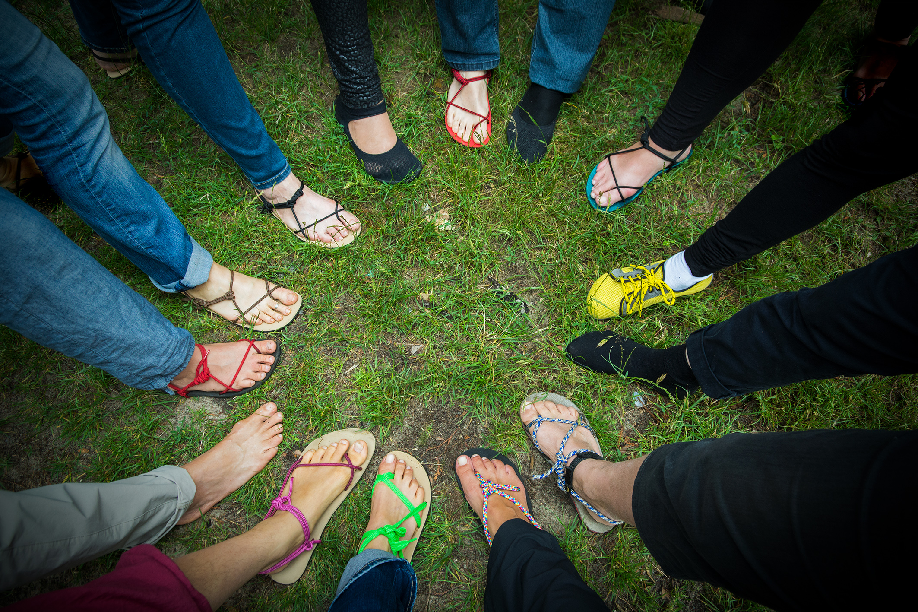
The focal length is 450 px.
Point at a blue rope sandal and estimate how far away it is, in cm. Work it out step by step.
Pixel: (564, 460)
Endpoints: (540, 394), (599, 531)
Size in pixels = sqrt((599 - 540)**2 + (531 - 394)**2) = 149 px
Real size ~ 24.5 cm
Distance from the camera = focal length * real size / size in pixels = 450 * 24.5 / 149 = 74.0 cm
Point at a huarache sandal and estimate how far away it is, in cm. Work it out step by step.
Pixel: (323, 520)
Endpoints: (275, 581), (354, 429)
Size in pixels = sqrt((354 - 275)**2 + (581 - 429)**2) = 171 px
Real size ~ 27.2 cm
Distance from the camera = focal length * real size / size in pixels = 450 * 27.2 / 171 = 71.6 cm
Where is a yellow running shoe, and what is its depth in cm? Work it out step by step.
Pixel: (634, 290)
Endpoints: (587, 299), (712, 277)
Size in pixels = sqrt((712 - 587)**2 + (299 - 277)**2) = 127 px
Real size ~ 22.9 cm
Distance from the camera = focal length * real size / size in pixels = 450 * 22.9 / 127 = 81.1 cm
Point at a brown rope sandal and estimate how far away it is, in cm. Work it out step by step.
Pixel: (246, 311)
Endpoints: (182, 293), (297, 314)
Size in pixels = sqrt((297 - 182)**2 + (314 - 293)**2) = 117 px
Real size ~ 20.8 cm
Distance from the camera = focal length * real size / size in pixels = 450 * 20.8 / 117 = 80.0 cm
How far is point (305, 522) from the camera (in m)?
0.700
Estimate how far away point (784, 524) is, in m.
0.434
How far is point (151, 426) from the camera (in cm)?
76.2
